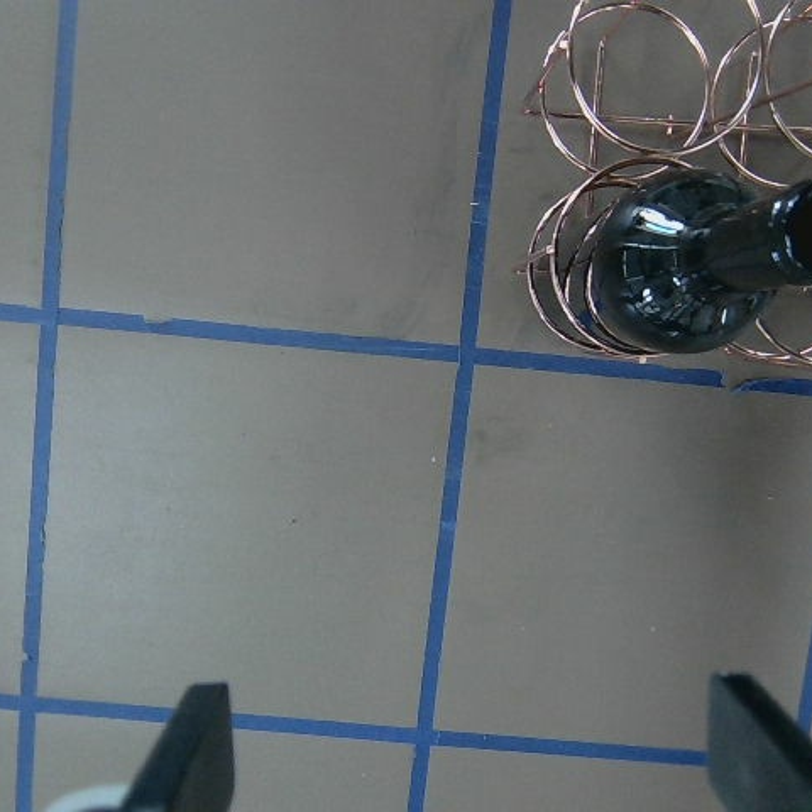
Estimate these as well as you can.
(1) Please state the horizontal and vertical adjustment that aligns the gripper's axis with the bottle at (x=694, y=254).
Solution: right: 87mm and up: 101mm
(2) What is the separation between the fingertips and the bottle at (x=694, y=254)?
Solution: 180mm
